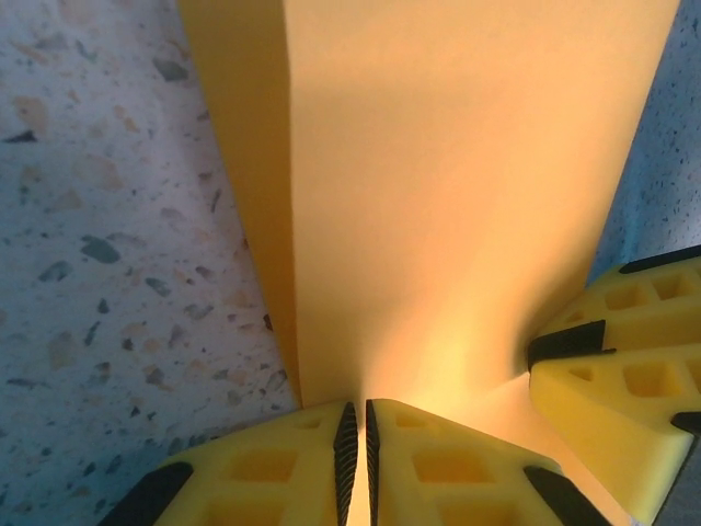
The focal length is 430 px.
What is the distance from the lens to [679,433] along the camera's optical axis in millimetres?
86

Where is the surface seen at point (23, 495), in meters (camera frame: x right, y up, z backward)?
(-0.046, -0.033, -0.060)

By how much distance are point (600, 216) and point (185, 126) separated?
12.7 cm

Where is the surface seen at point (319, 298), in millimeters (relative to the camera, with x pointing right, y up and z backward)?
(-6, -7, -79)

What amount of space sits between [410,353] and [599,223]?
0.271 feet

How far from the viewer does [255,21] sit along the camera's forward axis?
60 millimetres

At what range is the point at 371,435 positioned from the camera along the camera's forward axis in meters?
0.08

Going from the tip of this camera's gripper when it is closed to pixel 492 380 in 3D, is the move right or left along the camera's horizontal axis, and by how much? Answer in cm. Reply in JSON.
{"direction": "right", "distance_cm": 3.9}

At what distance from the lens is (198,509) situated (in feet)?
0.18

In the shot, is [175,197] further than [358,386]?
No

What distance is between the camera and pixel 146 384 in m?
0.07

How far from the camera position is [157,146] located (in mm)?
59

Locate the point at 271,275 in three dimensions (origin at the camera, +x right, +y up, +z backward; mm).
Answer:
(-14, -2, -73)

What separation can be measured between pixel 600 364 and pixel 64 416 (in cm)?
11.5

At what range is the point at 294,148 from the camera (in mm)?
68

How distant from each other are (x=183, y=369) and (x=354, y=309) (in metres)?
0.03

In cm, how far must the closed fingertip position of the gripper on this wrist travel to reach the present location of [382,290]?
2.9

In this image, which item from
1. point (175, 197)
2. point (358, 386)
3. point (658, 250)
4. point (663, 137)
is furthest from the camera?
point (658, 250)

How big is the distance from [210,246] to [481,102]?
0.205 ft

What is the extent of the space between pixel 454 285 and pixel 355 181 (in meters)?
0.04

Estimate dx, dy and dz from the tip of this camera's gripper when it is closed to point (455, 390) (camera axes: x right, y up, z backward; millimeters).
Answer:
(26, 1, -19)

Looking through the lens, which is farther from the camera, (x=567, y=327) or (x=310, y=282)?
(x=567, y=327)

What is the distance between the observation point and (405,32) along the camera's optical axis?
73 millimetres

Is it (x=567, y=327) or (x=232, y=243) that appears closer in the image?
(x=232, y=243)

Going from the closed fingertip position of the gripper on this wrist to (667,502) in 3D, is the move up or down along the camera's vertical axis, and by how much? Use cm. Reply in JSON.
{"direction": "down", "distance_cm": 2.0}

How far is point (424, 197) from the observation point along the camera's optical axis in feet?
0.29

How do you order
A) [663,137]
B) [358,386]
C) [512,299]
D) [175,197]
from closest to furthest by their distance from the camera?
[175,197] → [358,386] → [512,299] → [663,137]
